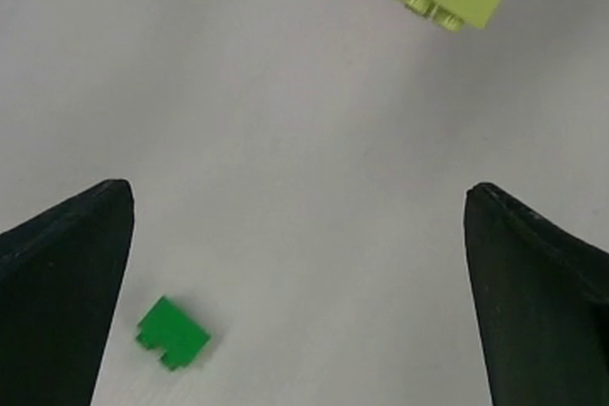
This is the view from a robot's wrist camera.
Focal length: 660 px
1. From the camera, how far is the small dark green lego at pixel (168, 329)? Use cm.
Roughly 31.6 cm from the viewpoint.
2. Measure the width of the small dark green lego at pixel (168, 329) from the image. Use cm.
Something like 1.9 cm.
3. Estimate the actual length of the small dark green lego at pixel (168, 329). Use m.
Best guess, 0.032 m.
